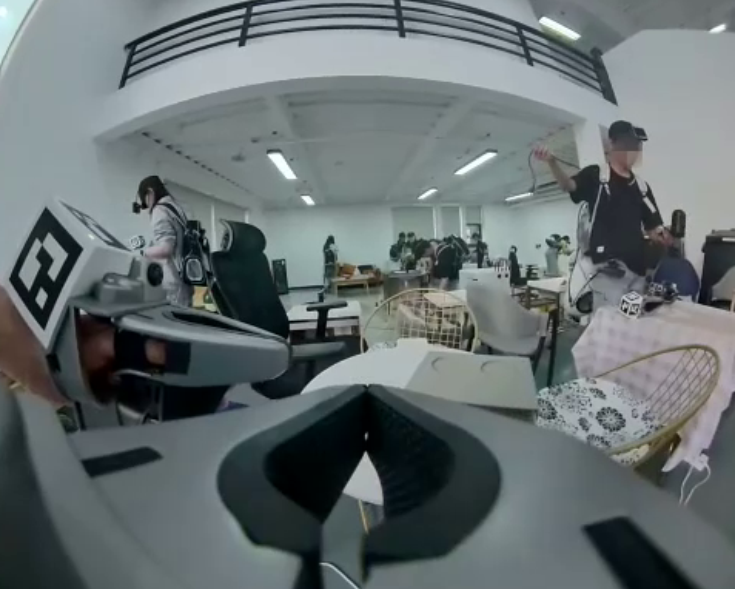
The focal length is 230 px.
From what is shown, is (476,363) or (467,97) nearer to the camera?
(476,363)

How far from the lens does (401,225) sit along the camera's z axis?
5.289 m

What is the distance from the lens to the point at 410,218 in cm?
526.1

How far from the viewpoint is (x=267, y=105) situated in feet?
6.467

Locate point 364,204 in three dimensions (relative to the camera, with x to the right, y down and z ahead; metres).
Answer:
(-0.076, -2.063, 5.086)

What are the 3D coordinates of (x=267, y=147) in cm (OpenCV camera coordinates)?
(-154.7, -221.5, 299.5)

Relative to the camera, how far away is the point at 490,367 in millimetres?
459

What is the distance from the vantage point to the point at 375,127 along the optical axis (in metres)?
2.711

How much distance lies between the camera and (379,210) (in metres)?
5.103

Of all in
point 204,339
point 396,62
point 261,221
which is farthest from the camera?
point 261,221

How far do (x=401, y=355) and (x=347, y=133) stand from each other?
329.5cm

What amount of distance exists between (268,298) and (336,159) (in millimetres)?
3556

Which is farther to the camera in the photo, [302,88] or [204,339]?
[302,88]

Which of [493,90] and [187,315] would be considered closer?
[187,315]

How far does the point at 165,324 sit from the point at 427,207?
18.889 ft

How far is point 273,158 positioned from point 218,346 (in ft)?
11.328

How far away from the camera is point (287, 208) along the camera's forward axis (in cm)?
501.0

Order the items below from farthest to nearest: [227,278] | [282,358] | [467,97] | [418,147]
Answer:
[418,147] > [467,97] > [227,278] > [282,358]

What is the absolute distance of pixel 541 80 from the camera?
1463 mm

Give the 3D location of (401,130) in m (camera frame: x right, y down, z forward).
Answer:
(0.475, -2.302, 2.800)

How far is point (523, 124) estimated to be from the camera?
236.9 cm

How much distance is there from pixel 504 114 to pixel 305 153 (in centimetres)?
301.6

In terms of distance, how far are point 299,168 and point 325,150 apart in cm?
85.1
